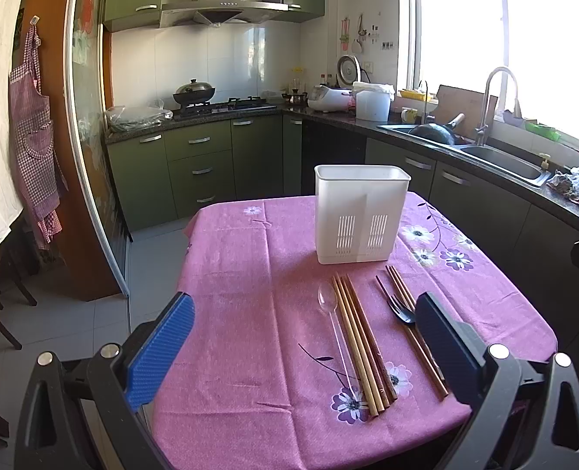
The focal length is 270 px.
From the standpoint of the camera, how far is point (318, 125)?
1.485m

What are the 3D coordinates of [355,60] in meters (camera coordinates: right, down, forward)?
(0.418, -1.131, 1.432)

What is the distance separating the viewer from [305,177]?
1.804 meters

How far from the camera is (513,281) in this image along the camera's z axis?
0.673 meters

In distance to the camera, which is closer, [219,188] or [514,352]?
[514,352]

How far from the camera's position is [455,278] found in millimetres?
405

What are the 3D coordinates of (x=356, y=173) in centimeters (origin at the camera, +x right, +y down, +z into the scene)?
(11.0, -10.0, 41.9)

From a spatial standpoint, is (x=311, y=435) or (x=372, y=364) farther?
(x=372, y=364)

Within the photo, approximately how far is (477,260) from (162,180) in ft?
5.922

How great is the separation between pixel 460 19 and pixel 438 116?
0.715 m

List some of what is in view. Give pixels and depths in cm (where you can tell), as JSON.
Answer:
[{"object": "purple tablecloth", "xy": [237, 301], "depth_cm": 38.6}, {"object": "clear spoon", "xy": [336, 327]}, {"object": "white utensil holder", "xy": [362, 214], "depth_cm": 39.9}, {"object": "black fork", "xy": [400, 311], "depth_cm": 35.3}]

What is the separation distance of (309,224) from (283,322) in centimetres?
26.5

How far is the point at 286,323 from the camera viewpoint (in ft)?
1.151

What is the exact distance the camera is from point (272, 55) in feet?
6.708

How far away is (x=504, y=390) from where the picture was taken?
45 mm

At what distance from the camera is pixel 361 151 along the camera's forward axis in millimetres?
1239

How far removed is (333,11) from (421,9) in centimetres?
78.7

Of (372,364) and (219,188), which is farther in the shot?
(219,188)
